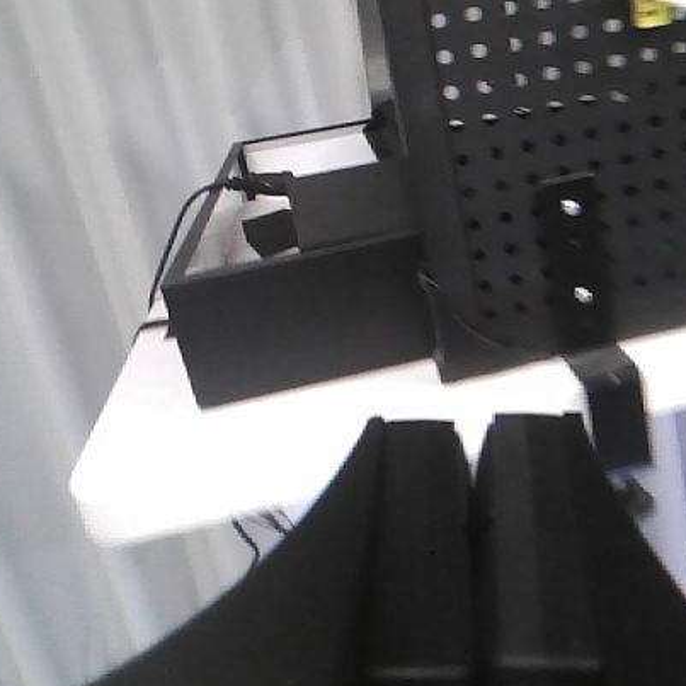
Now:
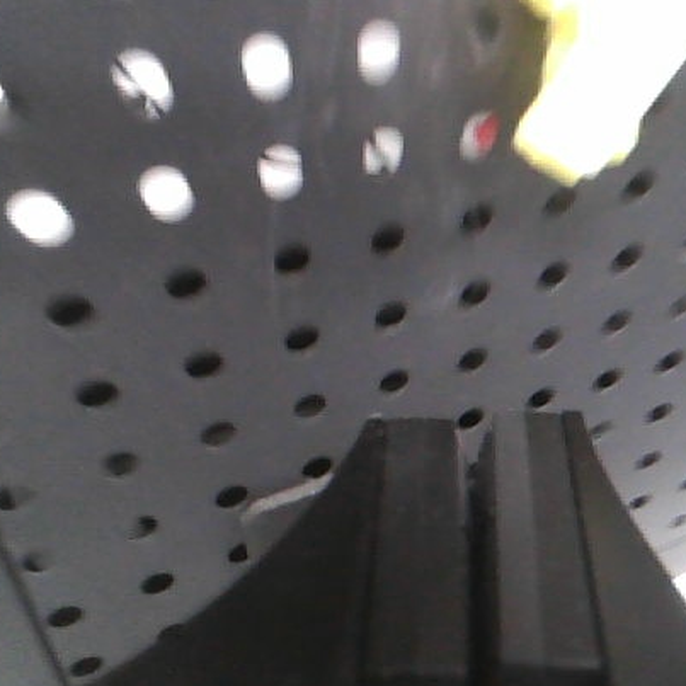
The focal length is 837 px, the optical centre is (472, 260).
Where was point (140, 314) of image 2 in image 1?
[509, 79]
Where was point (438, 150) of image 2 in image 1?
[612, 17]
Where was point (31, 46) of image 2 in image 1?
out of view
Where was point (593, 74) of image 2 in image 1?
out of view
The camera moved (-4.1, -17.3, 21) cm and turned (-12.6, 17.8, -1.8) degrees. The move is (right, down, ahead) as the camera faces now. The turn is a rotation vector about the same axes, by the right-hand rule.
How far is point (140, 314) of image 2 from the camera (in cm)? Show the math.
Same point in image 1: (509, 79)
Lens distortion: small
Corrected for the turn = (509, 79) rotated by (12.6, -17.8, 1.8) degrees = (244, -142)
Shift in y = -142 − 314 = -456 px
Pixels from centre = -142 − 260 = -402 px
Depth = (focal length × move down − pixels from centre × move ahead) / shift = (837 × (-17.3) − (-402) × 21) / (-456) = (-14480.1 − (-8442)) / (-456) = -6038.1 / (-456) = 13.2 cm
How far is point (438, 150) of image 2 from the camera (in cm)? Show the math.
Same point in image 1: (612, 17)
Lens distortion: small
Corrected for the turn = (612, 17) rotated by (12.6, -17.8, 1.8) degrees = (361, -198)
Shift in y = -198 − 150 = -348 px
Pixels from centre = -198 − 260 = -458 px
Depth = (focal length × move down − pixels from centre × move ahead) / shift = (837 × (-17.3) − (-458) × 21) / (-348) = (-14480.1 − (-9618)) / (-348) = -4862.1 / (-348) = 14.0 cm
